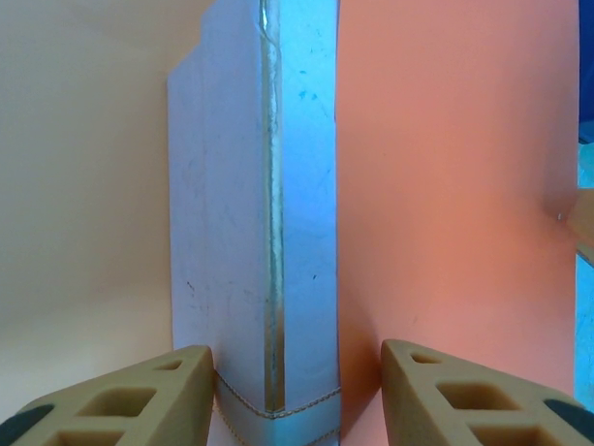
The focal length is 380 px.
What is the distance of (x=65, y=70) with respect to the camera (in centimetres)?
10.9

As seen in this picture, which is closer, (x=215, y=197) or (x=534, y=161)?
(x=215, y=197)

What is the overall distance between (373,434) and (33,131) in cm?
12.2

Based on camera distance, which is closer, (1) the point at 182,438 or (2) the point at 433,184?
(1) the point at 182,438

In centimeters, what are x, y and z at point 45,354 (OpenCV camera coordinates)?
(-7.4, 3.9, 10.9)

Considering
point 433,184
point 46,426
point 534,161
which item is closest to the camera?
point 46,426

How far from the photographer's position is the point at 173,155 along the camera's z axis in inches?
4.72

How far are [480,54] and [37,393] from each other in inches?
6.41

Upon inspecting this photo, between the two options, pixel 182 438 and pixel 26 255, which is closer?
pixel 182 438

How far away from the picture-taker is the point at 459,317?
0.109m

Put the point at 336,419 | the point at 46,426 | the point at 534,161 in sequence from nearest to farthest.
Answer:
the point at 46,426
the point at 336,419
the point at 534,161

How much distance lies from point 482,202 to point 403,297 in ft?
0.140

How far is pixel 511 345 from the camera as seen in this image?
0.123 m

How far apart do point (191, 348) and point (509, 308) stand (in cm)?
9.9

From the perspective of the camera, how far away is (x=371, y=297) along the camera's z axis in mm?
88

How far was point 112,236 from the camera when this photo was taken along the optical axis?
0.118 meters

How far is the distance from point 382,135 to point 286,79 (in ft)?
0.097

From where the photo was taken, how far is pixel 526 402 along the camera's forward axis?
6.3cm

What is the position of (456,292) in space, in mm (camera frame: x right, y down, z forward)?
(46, 20, 108)

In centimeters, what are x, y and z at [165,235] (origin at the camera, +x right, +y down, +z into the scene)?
(-4.5, 0.4, 12.8)

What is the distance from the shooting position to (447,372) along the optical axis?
74 millimetres

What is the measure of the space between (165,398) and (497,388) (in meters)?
0.060

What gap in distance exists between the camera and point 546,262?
0.132 metres
